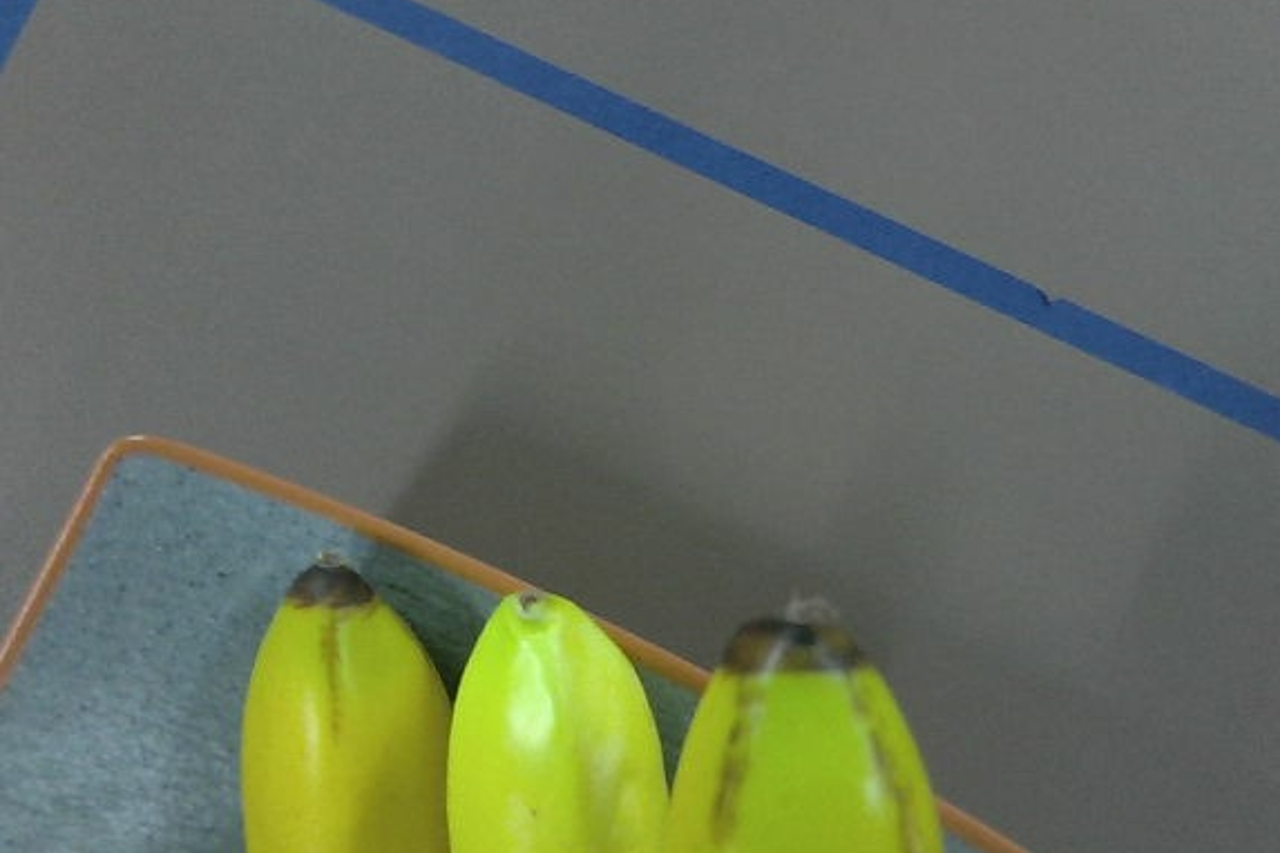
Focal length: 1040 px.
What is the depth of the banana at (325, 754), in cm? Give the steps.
True size ≈ 3.5 cm
Endpoints: (243, 757), (446, 750)
Size in pixels = √((446 − 243)² + (757 − 750)²) = 203 px
Depth = focal length × true size ÷ size in pixels = 1040 × 3.5 ÷ 203 = 17.9 cm
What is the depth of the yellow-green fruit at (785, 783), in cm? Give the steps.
True size ≈ 3.0 cm
Endpoints: (675, 783), (928, 783)
Size in pixels = 928 − 675 = 253 px
Depth = focal length × true size ÷ size in pixels = 1040 × 3.0 ÷ 253 = 12.3 cm
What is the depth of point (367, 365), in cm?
26.1
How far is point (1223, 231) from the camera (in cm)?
26.6
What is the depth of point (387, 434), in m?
0.260
